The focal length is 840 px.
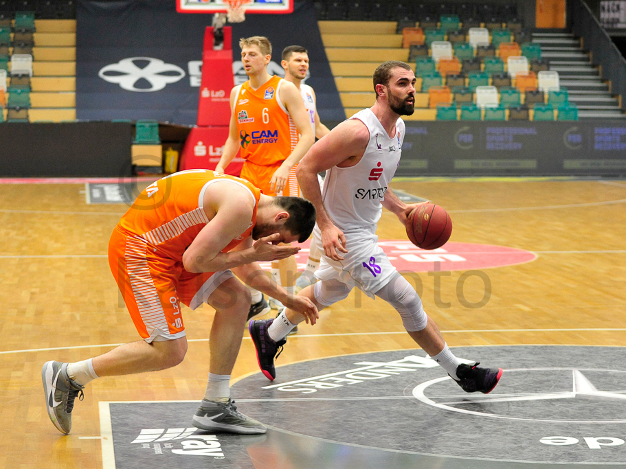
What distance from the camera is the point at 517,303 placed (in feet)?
23.0

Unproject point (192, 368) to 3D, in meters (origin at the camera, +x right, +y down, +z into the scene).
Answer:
(-0.73, 0.81, 5.07)

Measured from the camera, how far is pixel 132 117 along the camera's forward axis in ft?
67.8

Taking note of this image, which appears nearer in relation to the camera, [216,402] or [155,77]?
[216,402]

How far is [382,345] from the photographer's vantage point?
566 centimetres

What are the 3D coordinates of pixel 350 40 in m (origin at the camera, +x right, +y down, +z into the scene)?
(1.04, -5.32, 23.04)

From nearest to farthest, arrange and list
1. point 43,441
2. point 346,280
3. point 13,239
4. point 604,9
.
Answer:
point 43,441 → point 346,280 → point 13,239 → point 604,9

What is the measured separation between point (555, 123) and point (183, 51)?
384 inches

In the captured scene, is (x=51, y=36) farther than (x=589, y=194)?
Yes

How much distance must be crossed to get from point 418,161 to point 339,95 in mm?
3678

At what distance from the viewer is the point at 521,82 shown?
21.9m

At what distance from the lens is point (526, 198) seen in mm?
15054

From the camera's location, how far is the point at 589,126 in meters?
19.0

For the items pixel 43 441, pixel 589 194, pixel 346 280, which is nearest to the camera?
pixel 43 441

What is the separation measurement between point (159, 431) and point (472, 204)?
10.7 metres

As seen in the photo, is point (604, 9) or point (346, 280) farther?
point (604, 9)

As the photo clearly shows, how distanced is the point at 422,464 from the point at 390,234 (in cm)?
727

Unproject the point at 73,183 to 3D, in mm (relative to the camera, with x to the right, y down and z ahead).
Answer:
(-4863, -1034, 17009)

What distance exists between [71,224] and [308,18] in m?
13.3

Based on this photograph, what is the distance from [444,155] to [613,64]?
276 inches

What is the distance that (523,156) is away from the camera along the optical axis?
1913 cm

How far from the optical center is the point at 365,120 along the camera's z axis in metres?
4.36

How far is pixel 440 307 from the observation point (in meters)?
6.84
